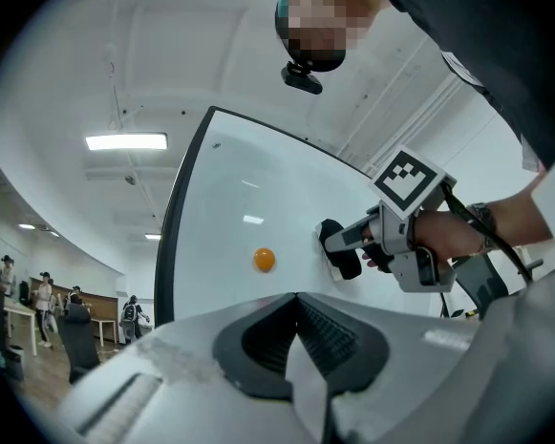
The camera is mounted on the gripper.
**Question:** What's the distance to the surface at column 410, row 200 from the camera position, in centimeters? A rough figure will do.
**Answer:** About 11 cm from the camera.

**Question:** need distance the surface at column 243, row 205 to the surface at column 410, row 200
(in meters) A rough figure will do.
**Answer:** I get 0.22 m.

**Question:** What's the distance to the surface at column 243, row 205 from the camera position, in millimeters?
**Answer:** I'd say 227 mm.

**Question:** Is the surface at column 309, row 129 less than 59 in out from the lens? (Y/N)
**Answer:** N.

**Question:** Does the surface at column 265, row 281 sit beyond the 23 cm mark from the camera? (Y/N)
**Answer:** N.

